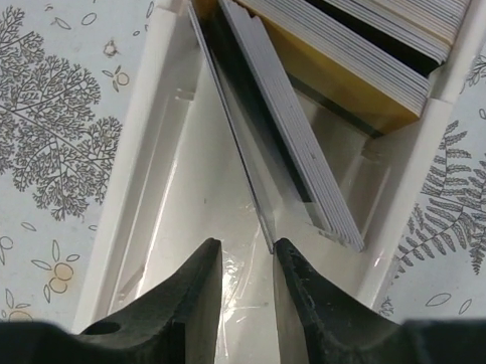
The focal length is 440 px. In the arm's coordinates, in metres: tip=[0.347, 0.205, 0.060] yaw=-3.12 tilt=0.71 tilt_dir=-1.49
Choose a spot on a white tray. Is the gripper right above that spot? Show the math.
White tray: at (177, 199)
Going straight down, the gripper lands at: (253, 215)
Error right in the picture ≈ -0.035 m
Error up in the picture ≈ 0.008 m
Picture right, in the arm's axes = (cos(yaw), sin(yaw)) = (cos(-3.12), sin(-3.12)) = (-1.000, -0.022)
Picture up, in the arm's axes = (-sin(yaw), cos(yaw)) = (0.022, -1.000)
Move = error right × picture right + error up × picture up = -0.035 × (-1.000, -0.022) + 0.008 × (0.022, -1.000) = (0.035, -0.007) m
Target = tip + move = (0.347, 0.205) + (0.035, -0.007) = (0.382, 0.198) m
Distance to move = √(0.035² + (-0.007)²) = 0.036 m
Lined up (within 0.02 m)? 0.036 ≥ 0.02, so no
